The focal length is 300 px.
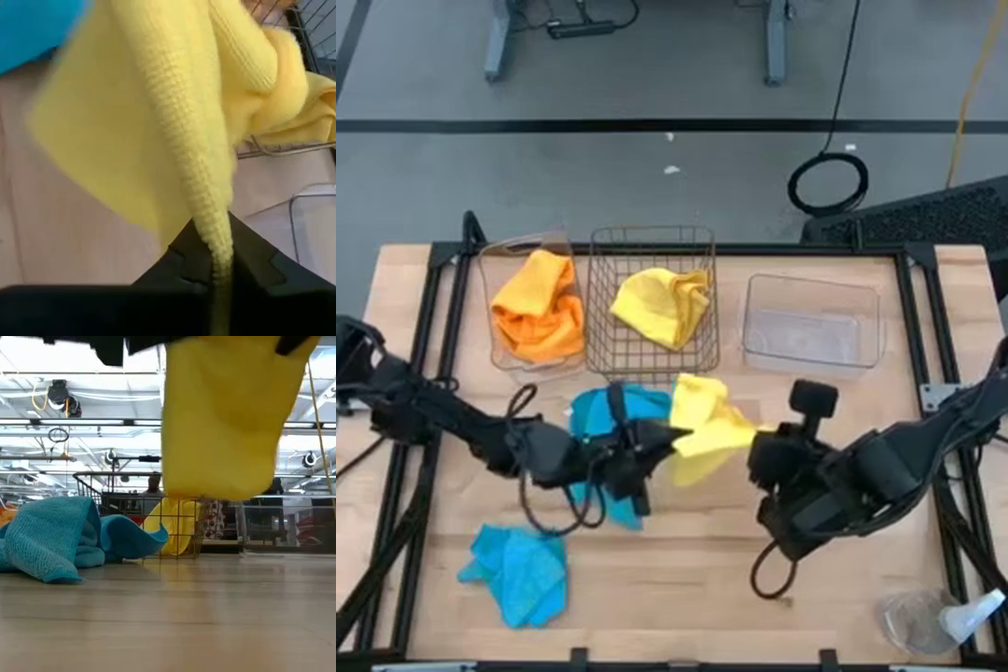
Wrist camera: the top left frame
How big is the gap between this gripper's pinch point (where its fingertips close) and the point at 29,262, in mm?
227

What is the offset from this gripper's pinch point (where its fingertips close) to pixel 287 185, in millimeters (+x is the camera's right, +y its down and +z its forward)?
(163, 7, 335)

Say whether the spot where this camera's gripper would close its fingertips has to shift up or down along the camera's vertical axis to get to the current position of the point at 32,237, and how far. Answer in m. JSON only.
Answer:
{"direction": "down", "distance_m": 0.044}

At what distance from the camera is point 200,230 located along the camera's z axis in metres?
0.08

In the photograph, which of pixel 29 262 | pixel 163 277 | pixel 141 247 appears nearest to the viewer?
pixel 163 277

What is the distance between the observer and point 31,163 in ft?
0.98

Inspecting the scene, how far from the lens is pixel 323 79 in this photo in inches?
14.48

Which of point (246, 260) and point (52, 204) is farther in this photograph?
point (52, 204)

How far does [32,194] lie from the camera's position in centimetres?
29.1

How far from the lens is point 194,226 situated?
0.293ft

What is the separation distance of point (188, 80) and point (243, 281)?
0.187ft

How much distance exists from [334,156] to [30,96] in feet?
1.57

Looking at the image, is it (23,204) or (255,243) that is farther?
(23,204)

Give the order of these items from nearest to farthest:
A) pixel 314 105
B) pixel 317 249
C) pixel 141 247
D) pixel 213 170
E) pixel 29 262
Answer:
pixel 213 170
pixel 29 262
pixel 141 247
pixel 314 105
pixel 317 249

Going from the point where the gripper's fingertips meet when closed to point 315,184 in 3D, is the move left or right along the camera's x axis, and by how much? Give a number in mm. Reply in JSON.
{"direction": "right", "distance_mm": 221}

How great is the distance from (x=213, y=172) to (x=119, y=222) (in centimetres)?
24.6

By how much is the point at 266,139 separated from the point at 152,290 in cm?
41.3

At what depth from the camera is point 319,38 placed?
55.9 cm

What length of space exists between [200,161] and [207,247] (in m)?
0.03

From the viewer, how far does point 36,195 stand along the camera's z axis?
292mm

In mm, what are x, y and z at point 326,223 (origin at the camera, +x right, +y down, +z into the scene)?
(251, 88, 458)

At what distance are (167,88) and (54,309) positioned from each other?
0.07 m

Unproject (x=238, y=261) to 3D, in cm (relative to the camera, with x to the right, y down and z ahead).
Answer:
(1.7, 2.3, 7.3)

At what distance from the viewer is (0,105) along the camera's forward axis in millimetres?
302

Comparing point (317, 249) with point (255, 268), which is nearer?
point (255, 268)

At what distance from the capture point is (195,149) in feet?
0.28

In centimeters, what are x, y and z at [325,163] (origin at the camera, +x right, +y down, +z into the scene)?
(26.9, -0.9, 49.8)
